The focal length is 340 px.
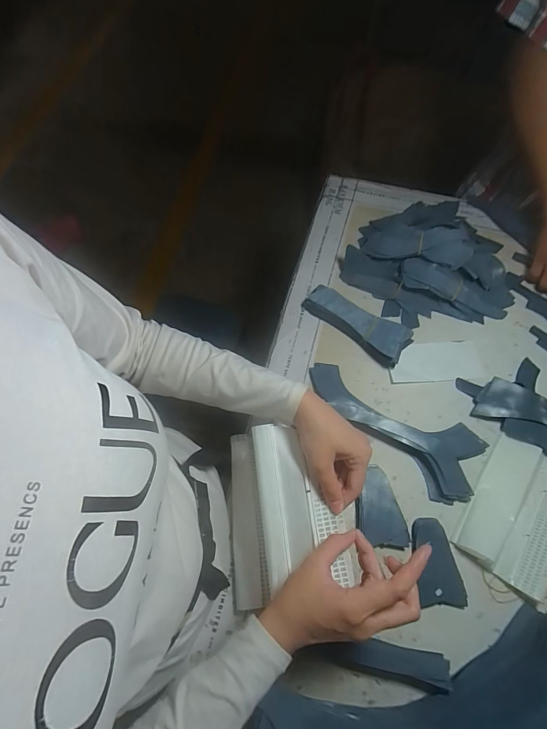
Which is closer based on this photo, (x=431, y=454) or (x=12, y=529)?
(x=12, y=529)

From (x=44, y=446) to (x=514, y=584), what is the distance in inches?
20.20

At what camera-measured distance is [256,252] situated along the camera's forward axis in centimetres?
228.4

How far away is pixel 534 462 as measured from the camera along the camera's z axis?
0.458 meters

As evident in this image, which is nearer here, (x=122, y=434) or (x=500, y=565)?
(x=122, y=434)

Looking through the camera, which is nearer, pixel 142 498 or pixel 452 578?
pixel 142 498

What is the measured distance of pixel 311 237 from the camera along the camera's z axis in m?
0.645

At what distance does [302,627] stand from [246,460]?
216mm

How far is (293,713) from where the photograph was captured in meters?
0.296

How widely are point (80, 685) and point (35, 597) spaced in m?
0.046

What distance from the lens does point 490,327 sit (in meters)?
0.561

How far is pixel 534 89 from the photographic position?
54.4 cm

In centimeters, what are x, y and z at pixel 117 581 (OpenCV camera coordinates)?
(-7.8, 11.0, 16.6)

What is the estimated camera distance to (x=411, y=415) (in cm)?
49.7

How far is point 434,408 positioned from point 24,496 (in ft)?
1.636

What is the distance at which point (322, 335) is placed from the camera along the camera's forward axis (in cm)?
55.7

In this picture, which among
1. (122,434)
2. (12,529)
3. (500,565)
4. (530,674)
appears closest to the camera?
(12,529)

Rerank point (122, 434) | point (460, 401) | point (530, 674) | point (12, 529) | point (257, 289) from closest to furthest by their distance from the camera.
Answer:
point (12, 529) → point (122, 434) → point (530, 674) → point (460, 401) → point (257, 289)

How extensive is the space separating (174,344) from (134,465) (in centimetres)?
21.1

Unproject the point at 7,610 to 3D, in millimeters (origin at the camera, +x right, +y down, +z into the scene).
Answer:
(-102, 95, 128)

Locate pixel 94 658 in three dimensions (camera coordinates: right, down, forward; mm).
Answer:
(-81, 134, 148)

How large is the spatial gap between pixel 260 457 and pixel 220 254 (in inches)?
85.25

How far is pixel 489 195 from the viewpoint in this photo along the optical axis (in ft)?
2.461
